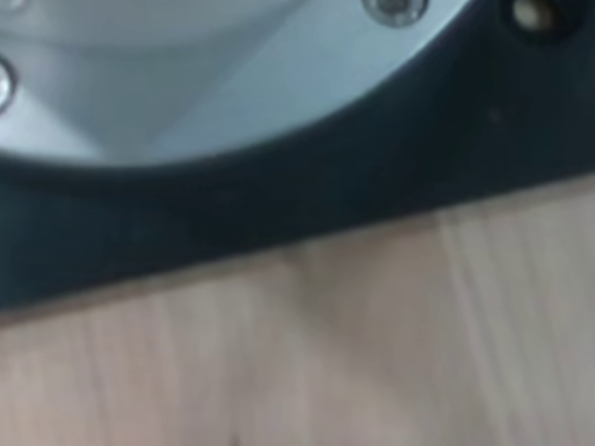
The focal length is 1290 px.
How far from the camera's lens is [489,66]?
184mm

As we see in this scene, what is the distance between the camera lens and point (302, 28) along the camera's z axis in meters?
0.170

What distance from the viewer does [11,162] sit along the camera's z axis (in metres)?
0.171

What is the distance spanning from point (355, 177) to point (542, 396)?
0.041 meters

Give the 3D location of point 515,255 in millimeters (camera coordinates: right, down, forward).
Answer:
(31, 5, 185)

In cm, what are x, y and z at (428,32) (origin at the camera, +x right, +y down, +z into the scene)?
(1.7, -2.5, 17.2)

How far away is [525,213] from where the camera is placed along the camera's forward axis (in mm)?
186

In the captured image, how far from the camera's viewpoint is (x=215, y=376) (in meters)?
0.179

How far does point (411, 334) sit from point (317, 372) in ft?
0.047

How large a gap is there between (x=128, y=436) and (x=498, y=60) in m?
0.074

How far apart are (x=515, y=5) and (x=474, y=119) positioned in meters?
0.018

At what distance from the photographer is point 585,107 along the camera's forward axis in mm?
185

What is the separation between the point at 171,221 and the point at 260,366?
0.078 feet

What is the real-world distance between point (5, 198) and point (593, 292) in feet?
0.274

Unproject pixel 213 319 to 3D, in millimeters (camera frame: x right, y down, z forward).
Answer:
(-12, 13, 180)

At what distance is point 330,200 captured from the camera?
0.180 meters

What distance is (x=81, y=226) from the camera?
0.580 feet

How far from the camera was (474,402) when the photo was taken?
0.597 ft
